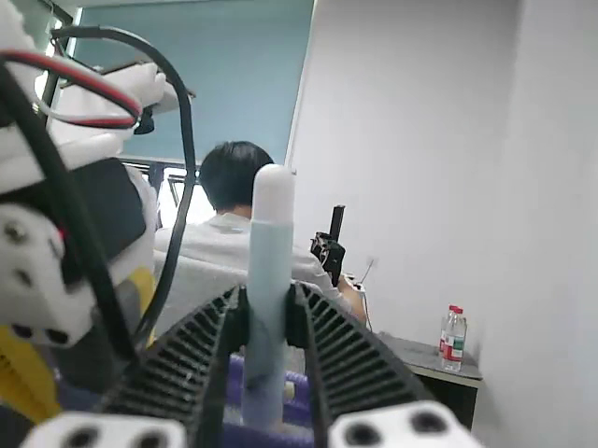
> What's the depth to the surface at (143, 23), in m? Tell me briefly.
Close to 2.45 metres.
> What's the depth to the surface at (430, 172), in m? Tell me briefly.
Close to 1.82 metres.
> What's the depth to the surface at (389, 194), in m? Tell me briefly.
Close to 1.86 metres.
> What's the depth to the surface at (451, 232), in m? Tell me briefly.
Close to 1.75 metres.
